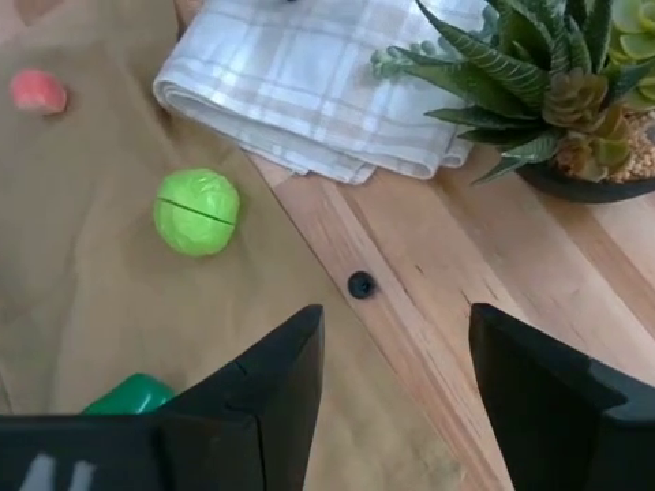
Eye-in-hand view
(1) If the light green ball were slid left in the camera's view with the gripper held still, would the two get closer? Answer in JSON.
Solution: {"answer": "no"}
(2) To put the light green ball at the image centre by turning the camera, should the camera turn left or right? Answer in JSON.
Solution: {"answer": "left"}
